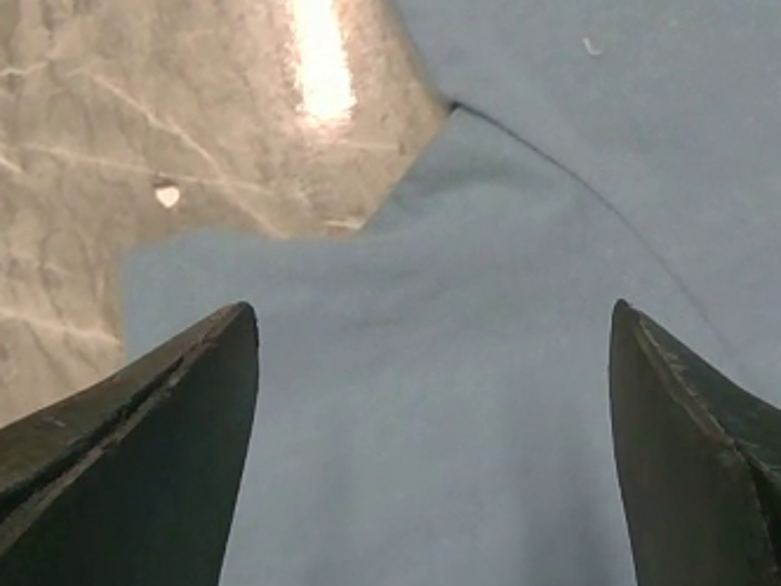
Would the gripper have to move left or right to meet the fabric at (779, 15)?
Right.

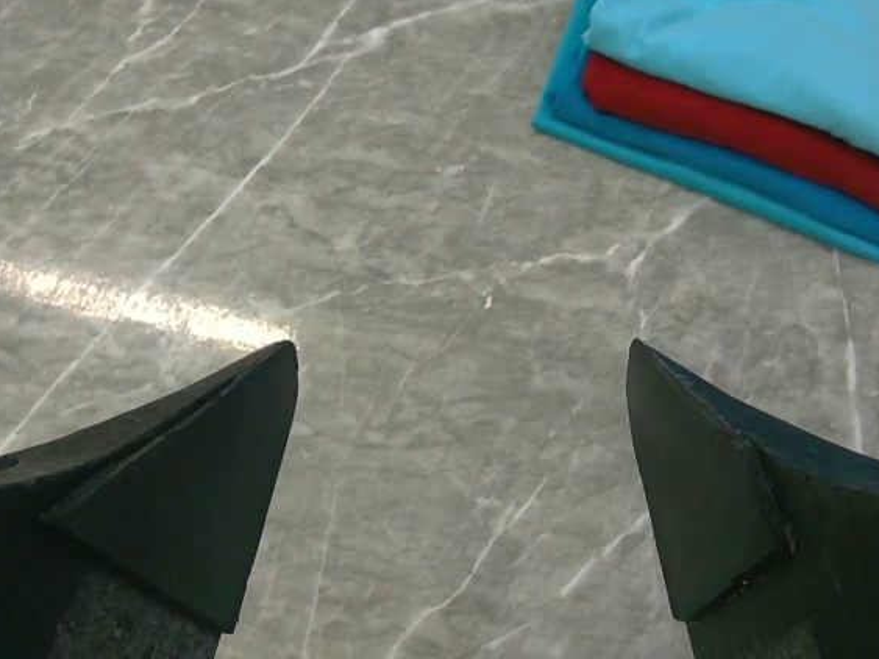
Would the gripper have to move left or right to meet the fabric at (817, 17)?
Right.

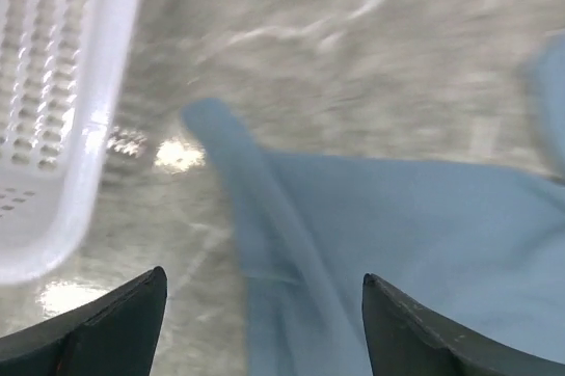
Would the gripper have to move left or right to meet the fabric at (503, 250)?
Right.

